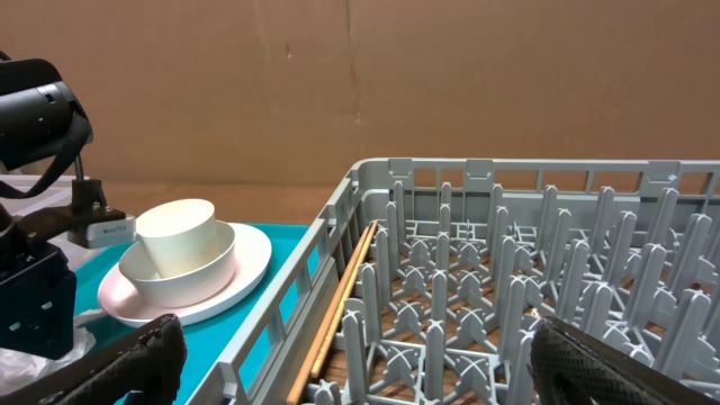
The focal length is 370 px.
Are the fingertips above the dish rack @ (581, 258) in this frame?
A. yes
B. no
B.

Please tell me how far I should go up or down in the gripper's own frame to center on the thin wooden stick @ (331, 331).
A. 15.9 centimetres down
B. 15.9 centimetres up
A.

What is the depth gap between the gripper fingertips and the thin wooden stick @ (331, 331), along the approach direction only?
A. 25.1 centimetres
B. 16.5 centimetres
B.

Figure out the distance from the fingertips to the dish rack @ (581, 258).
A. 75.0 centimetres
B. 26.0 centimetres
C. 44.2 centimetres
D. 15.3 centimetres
B.

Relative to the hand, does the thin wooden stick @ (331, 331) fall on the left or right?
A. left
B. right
A.

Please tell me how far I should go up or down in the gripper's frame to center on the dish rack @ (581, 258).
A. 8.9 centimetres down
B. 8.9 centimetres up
A.

